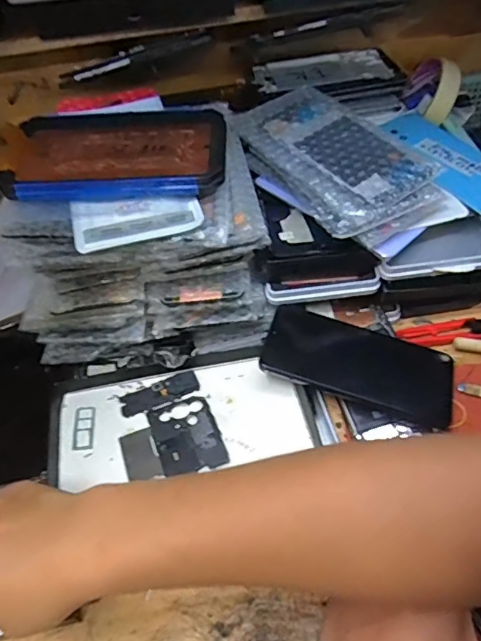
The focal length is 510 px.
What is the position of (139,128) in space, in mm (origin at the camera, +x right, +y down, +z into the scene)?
(-84, -159, 426)

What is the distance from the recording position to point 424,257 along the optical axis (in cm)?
43.4

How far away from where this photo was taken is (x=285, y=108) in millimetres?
480

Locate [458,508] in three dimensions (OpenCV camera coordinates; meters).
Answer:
(0.097, 0.083, 0.227)

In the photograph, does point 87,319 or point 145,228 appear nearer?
point 145,228

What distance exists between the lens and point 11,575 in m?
0.271

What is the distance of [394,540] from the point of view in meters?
0.236

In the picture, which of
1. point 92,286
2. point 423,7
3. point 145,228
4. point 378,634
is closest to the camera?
point 378,634

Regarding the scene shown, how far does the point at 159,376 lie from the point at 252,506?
7.66 inches

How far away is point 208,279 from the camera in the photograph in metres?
0.427

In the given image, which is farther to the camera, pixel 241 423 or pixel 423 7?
pixel 423 7

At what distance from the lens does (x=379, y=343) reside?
0.442m

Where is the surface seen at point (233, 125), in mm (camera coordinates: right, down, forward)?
(-6, -179, 471)

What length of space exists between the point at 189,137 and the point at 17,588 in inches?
13.09

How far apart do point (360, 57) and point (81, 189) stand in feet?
1.118

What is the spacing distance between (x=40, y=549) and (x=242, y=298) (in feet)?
0.763

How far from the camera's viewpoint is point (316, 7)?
45.9cm

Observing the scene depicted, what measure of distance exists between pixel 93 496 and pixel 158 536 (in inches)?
2.09

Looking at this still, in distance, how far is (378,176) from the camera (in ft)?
1.347

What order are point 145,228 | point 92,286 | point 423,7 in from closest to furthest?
1. point 145,228
2. point 92,286
3. point 423,7

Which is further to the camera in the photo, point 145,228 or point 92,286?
point 92,286

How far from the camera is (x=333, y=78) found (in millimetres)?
525

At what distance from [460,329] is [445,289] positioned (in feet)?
0.126
